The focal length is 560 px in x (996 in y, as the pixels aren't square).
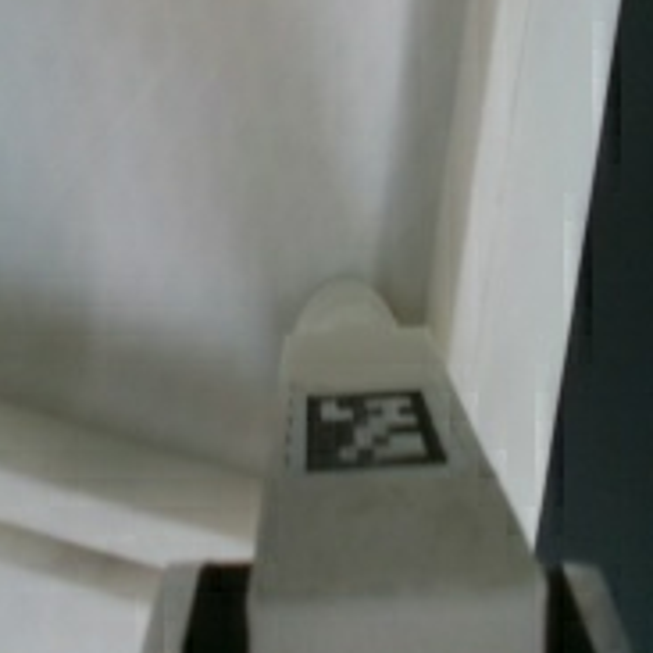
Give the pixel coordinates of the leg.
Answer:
(380, 479)

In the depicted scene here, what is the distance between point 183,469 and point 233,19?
0.065 meters

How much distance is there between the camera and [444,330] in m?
0.133

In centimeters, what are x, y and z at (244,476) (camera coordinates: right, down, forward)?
(-2.1, 2.2, 14.7)

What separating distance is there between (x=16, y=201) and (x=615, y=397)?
16.4 cm

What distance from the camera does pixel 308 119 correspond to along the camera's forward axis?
14.6 cm

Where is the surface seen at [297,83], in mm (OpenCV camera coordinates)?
(-7, -35, 145)

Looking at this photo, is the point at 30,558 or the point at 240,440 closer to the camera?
the point at 30,558

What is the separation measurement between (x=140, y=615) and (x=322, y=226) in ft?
0.225

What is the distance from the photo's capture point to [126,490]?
5.29 inches

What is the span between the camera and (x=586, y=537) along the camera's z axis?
0.164 metres

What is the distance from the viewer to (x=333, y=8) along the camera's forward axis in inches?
5.67

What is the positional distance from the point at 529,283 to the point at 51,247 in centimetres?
11.8

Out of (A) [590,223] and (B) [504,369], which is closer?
(B) [504,369]

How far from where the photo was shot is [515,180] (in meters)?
0.124

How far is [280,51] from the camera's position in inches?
5.68

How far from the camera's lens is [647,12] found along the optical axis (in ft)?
0.490

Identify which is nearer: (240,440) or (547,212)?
(547,212)
